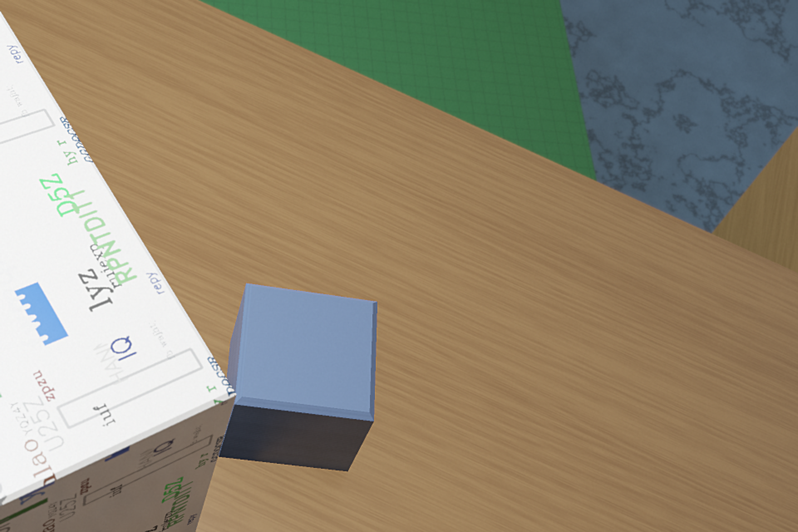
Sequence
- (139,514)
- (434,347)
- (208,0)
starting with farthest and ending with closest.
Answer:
(208,0)
(434,347)
(139,514)

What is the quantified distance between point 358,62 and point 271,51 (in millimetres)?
858

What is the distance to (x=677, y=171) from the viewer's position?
210.5 centimetres

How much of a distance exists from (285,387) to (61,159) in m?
0.07

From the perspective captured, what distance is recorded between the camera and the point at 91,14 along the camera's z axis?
1.149 ft

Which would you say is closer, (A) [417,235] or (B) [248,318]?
(B) [248,318]

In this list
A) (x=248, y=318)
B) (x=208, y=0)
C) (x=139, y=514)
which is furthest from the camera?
(x=208, y=0)

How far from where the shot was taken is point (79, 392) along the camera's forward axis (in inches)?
8.14

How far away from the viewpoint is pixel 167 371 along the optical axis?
213 mm

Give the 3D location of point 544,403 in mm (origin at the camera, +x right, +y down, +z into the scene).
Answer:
(37, 35, 318)

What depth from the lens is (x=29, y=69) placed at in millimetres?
239

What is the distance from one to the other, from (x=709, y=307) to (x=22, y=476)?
0.21 metres

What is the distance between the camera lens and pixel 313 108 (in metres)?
0.35

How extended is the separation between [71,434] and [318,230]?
0.446 feet

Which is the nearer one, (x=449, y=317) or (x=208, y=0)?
(x=449, y=317)

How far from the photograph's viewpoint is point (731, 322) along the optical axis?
34.7cm

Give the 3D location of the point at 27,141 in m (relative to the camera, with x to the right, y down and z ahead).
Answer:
(-0.068, -0.023, 0.230)

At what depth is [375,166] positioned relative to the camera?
346 mm

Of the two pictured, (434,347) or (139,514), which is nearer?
(139,514)

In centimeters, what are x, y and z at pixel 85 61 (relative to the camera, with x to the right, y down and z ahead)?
(-8.5, -5.5, 34.1)

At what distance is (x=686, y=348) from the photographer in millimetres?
338

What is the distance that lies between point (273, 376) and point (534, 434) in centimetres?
7.6

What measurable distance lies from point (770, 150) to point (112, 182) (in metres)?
2.00
